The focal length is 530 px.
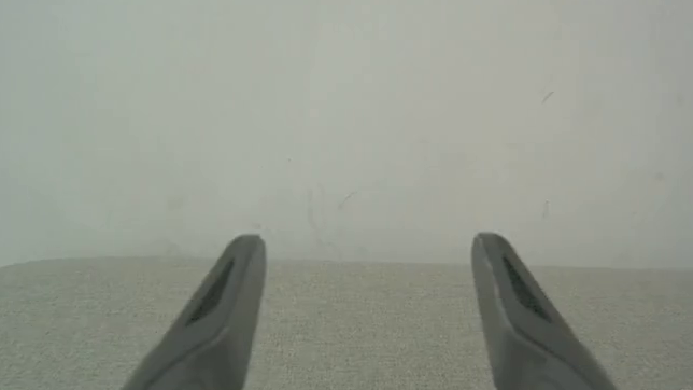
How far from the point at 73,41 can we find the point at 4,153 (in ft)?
0.463

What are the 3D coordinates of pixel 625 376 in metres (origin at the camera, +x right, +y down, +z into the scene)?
(0.169, 0.111, 0.313)

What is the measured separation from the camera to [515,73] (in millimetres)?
511

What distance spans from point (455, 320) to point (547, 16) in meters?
0.305

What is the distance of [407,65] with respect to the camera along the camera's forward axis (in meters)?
0.506

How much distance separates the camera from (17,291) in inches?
15.96

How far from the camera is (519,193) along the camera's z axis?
575 mm

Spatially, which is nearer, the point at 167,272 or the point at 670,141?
the point at 167,272

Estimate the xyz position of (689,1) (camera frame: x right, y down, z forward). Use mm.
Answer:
(330, -187, 479)

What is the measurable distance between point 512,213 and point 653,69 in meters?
0.209

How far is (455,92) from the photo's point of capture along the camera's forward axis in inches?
20.47

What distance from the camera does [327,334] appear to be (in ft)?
1.139

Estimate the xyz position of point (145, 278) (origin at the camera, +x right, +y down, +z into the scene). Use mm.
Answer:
(-153, 64, 417)

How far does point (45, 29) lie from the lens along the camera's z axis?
1.588 ft

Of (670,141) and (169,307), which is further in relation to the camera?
(670,141)

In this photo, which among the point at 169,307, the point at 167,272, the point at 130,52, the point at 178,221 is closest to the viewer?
the point at 169,307

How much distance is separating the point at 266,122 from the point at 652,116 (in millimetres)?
403

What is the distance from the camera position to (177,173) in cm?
55.5

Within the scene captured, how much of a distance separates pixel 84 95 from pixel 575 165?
502 millimetres

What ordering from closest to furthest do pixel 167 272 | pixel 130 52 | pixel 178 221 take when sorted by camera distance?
1. pixel 167 272
2. pixel 130 52
3. pixel 178 221

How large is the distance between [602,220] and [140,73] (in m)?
0.515

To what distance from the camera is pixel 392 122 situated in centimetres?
53.3

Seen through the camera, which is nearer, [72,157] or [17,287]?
[17,287]
